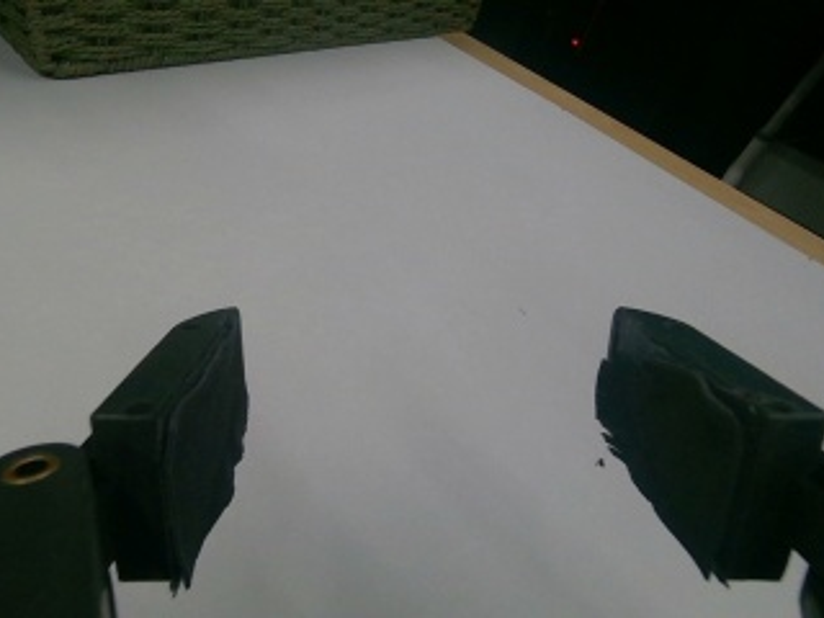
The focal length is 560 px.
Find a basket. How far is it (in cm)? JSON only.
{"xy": [78, 37], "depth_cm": 29.0}
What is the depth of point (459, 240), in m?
0.276
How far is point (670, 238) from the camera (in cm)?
33.1
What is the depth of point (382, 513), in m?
0.168
